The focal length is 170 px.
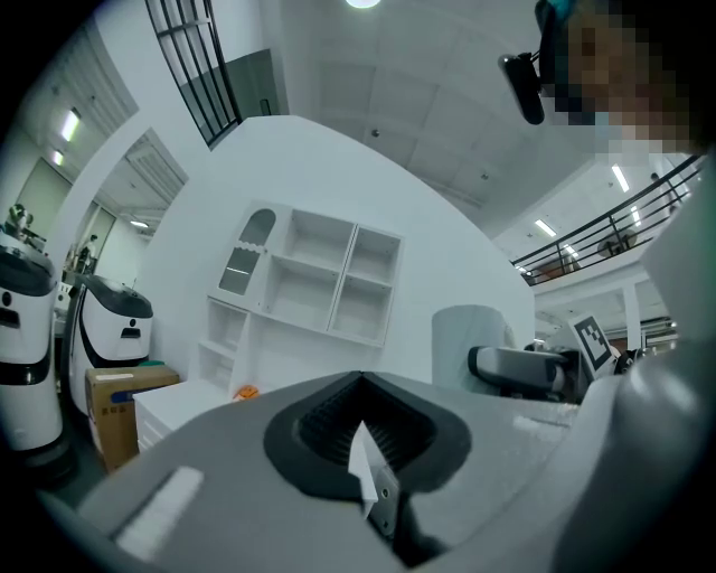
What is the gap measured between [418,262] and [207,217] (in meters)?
1.722

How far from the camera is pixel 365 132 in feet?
10.031

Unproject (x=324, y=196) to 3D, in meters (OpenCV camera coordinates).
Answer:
(-0.271, -0.719, 1.224)

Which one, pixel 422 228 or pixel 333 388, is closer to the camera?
pixel 333 388

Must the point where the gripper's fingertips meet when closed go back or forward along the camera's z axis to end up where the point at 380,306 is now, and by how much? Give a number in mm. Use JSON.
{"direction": "forward", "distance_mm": 925}

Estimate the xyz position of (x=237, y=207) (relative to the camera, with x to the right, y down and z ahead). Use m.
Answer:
(-0.965, -0.635, 1.099)

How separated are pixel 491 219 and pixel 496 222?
16.3 cm

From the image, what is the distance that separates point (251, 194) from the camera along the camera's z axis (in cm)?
114.6

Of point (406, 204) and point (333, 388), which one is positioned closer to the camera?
point (333, 388)

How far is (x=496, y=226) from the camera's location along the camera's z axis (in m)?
3.583

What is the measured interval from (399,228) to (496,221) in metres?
4.230

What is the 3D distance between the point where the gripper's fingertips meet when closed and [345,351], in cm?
93.9

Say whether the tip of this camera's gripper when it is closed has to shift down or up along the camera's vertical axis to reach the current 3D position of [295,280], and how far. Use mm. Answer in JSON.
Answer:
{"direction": "up", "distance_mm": 99}

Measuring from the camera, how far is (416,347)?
3.446 ft

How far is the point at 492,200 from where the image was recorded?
3.624m

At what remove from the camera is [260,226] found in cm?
86.3

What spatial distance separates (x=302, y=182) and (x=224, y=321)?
3.934ft

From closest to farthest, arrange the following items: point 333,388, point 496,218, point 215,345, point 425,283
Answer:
point 333,388, point 215,345, point 425,283, point 496,218

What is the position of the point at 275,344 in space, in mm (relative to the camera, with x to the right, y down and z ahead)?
(-504, 342, 931)

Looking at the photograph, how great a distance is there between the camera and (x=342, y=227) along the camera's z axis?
0.987 m

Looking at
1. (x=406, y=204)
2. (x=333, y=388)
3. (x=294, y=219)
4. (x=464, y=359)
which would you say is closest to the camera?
(x=333, y=388)

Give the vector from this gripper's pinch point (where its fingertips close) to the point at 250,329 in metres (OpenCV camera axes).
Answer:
(-0.568, 0.163, 0.655)

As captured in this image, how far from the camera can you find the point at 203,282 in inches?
36.62

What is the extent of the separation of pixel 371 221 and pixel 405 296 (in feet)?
2.007

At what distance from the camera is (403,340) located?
1048 millimetres

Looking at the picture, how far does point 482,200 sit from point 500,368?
220.93 inches
